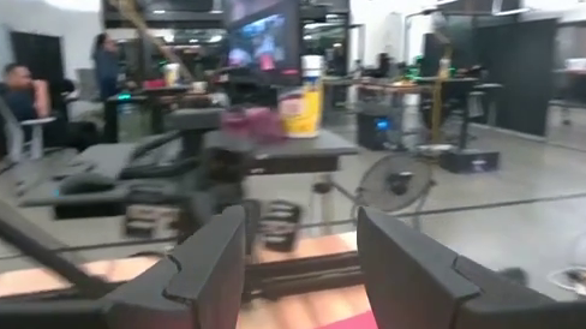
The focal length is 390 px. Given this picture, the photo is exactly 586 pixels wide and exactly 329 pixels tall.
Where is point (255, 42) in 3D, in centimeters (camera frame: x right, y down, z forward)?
(-10.5, -33.5, 105.5)

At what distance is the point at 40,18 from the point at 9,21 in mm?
314

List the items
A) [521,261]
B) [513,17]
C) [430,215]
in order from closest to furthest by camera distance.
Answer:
[521,261] < [430,215] < [513,17]

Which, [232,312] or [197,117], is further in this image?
[197,117]

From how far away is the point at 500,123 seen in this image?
5375 millimetres

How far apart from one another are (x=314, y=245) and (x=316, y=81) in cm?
46.4

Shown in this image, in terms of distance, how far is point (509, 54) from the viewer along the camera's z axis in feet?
16.981

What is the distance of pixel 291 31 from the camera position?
0.851 metres

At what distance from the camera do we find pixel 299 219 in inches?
17.18

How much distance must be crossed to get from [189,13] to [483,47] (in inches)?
151.34

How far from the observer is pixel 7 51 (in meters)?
4.115

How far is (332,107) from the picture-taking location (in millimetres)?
5581

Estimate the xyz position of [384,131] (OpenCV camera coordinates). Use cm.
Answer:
(107.0, -39.0, 463.8)

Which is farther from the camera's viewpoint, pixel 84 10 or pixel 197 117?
pixel 84 10

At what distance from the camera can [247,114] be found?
0.966 m

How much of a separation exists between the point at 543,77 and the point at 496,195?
2472 millimetres

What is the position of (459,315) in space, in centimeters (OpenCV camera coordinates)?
(2.6, 2.4, 6.3)

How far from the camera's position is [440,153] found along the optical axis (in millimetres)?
4327

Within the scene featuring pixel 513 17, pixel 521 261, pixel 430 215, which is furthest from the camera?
pixel 513 17

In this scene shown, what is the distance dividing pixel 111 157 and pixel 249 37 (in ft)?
1.742

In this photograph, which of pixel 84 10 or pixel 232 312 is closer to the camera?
pixel 232 312

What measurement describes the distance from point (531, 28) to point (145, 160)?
556.3 cm

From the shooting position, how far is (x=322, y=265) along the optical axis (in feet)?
2.144
